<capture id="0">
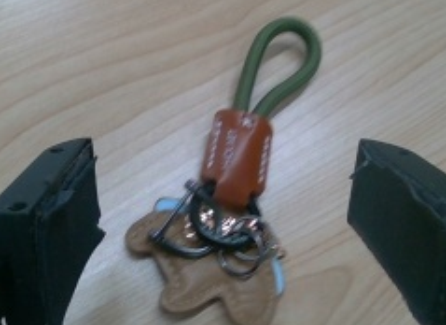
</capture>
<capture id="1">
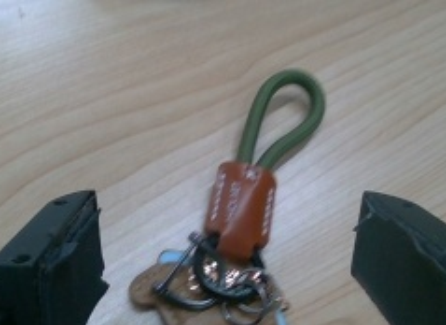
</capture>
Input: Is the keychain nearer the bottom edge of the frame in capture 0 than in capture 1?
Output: no
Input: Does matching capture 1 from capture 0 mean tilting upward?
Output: yes
